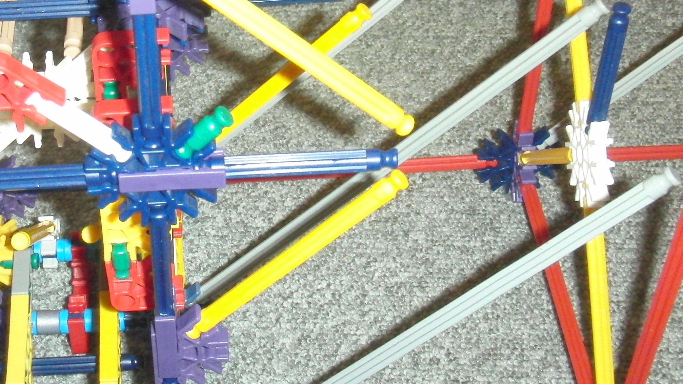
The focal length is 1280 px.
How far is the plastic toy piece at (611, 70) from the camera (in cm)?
42.8
